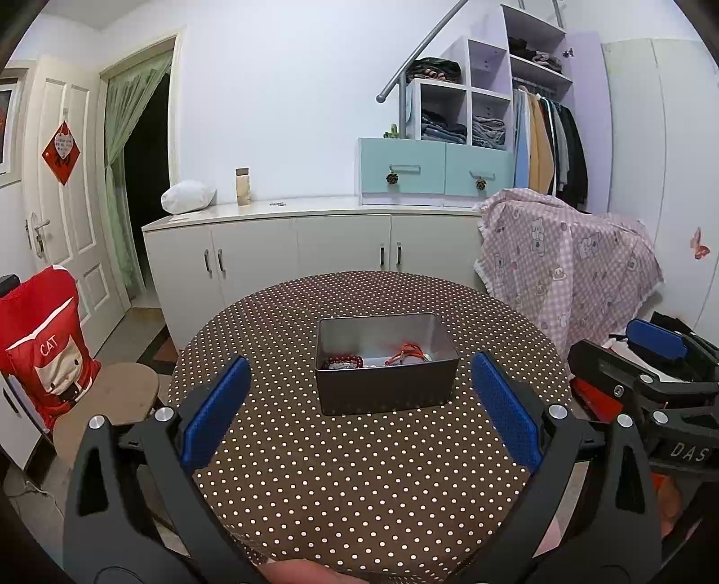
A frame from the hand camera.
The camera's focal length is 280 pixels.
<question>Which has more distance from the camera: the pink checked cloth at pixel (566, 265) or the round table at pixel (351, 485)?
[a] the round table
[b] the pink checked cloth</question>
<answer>[b] the pink checked cloth</answer>
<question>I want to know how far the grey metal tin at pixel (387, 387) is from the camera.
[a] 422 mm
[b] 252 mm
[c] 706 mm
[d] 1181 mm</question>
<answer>[b] 252 mm</answer>
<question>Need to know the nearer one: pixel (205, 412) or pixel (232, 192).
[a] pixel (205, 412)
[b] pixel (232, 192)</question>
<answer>[a] pixel (205, 412)</answer>
